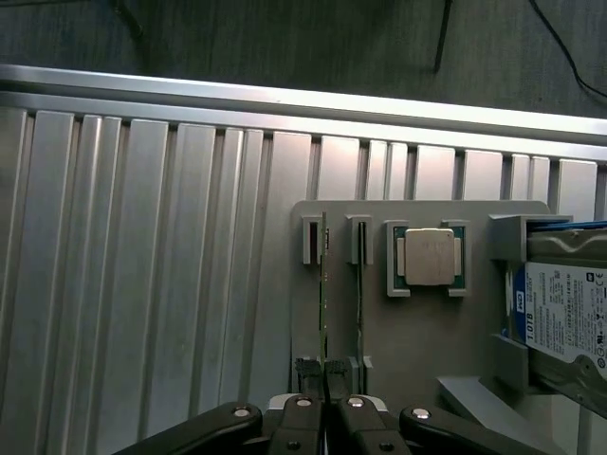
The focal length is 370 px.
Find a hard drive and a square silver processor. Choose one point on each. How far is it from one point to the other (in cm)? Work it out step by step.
Hard drive: at (560, 318), depth ~ 23.3 cm
Square silver processor: at (429, 259), depth ~ 28.6 cm
Offset across the image ~ 7.3 cm
Depth offset = 28.6 - 23.3 = 5.3 cm
Straight-line distance = sqrt(offset across the image**2 + depth offset**2) = sqrt(7.3**2 + 5.3**2) = 9.0 cm
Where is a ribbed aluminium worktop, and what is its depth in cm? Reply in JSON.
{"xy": [142, 284], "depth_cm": 30.2}
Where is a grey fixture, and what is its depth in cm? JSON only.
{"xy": [418, 332], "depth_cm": 29.8}
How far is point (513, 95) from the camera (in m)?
1.20
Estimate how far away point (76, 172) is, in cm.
30.7
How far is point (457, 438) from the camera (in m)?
0.09
